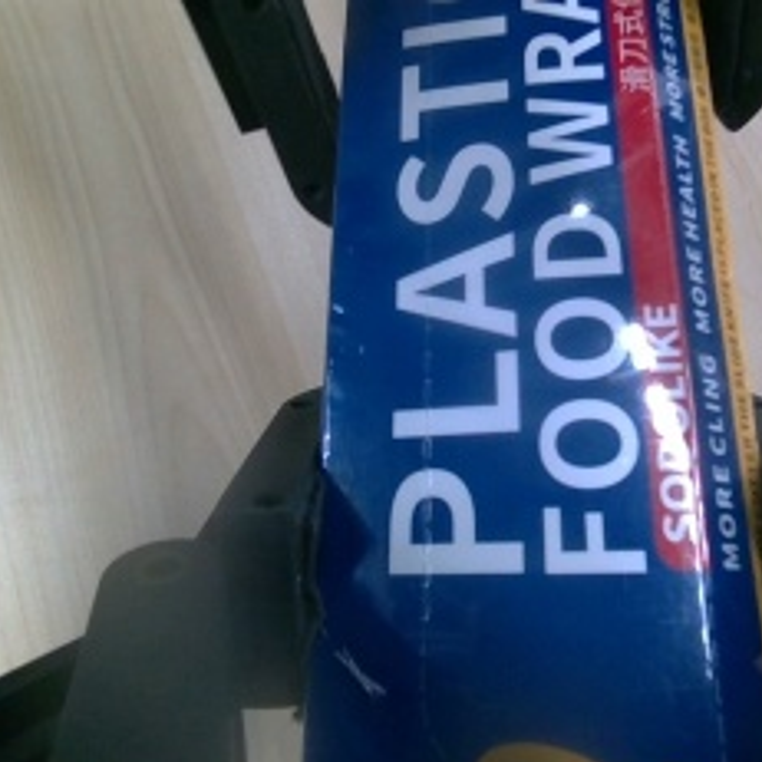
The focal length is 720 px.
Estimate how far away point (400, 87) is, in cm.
9.2
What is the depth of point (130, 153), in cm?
24.0
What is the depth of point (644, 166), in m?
0.084
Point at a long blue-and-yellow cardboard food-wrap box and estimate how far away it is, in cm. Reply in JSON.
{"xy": [542, 658], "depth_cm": 6.9}
